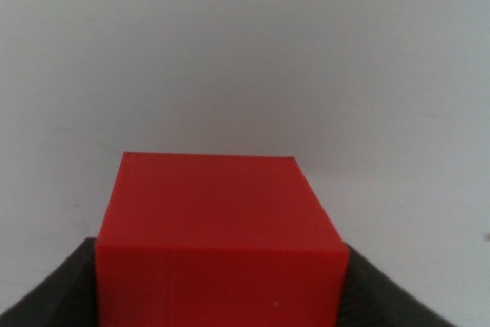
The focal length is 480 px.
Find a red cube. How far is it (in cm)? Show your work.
Location: (223, 253)
Edge pixels: (96, 245), (346, 245)
Size in the image = 346 - 96 = 250 px
Physical size ≈ 5.3 cm
Distance = focal length × physical size / size in the image = 480 × 5.3 / 250 = 10.2 cm
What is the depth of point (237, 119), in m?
0.178
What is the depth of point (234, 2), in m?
0.168
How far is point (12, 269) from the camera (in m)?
0.198
